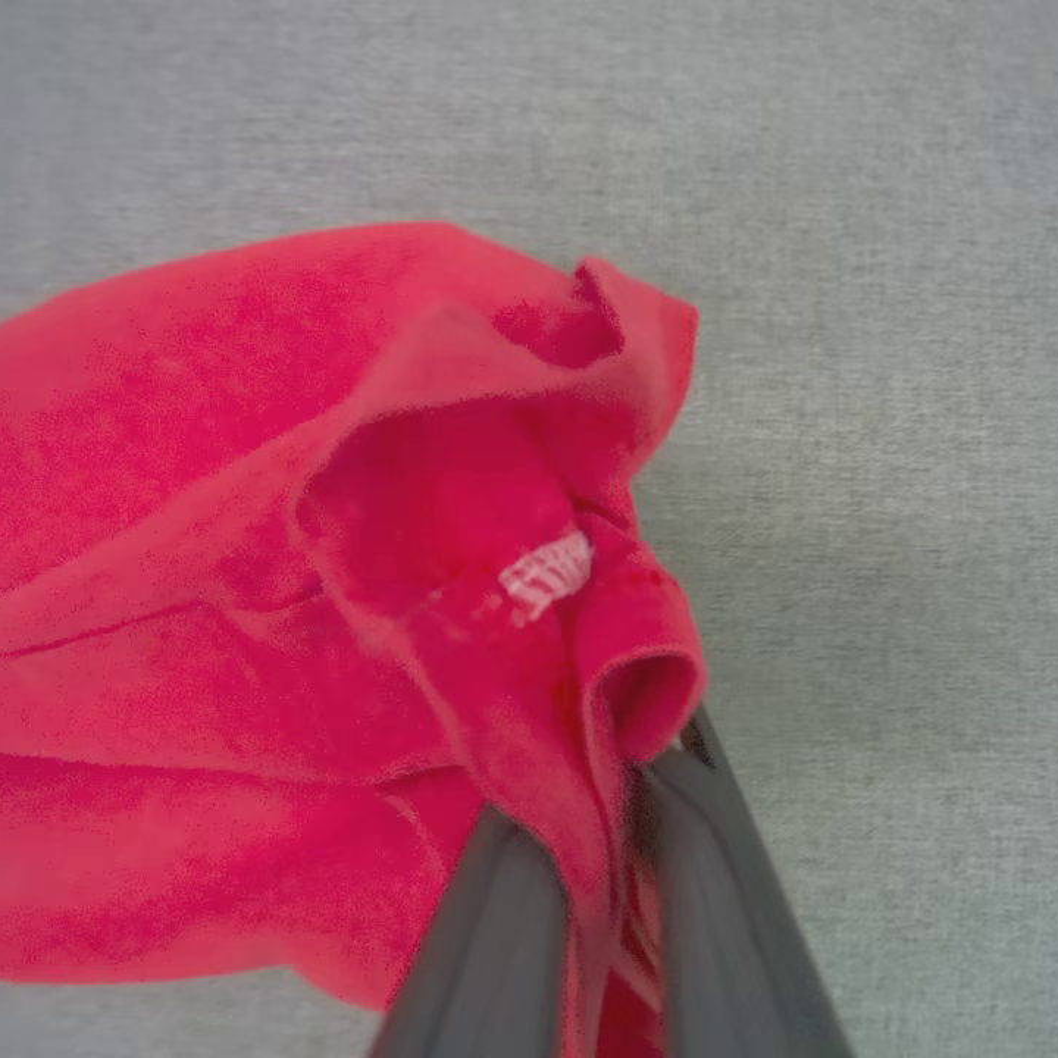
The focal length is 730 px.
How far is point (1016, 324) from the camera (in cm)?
16.6
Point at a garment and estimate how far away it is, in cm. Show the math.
Location: (152, 617)
Edge pixels: (185, 260), (185, 974)
Apparent size = 974 - 260 = 714 px
Actual size ≈ 15.1 cm
Distance from the camera = focal length * actual size / apparent size = 730 * 15.1 / 714 = 15.4 cm
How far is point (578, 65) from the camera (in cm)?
17.4
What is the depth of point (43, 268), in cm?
16.6
